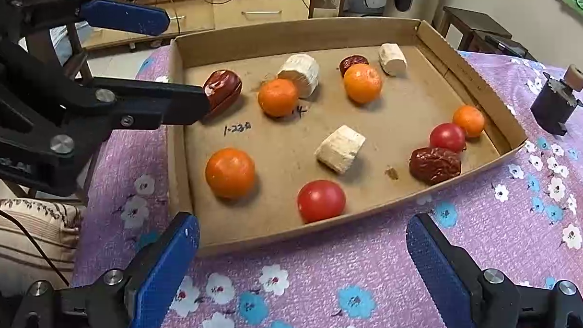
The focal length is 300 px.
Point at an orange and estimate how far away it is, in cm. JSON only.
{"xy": [364, 83], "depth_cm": 25.1}
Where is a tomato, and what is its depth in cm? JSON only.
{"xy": [321, 199], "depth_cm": 17.9}
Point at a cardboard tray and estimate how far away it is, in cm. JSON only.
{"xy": [441, 80], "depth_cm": 31.2}
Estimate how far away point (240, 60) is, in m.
0.297
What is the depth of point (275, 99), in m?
0.230
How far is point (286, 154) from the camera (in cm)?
22.5
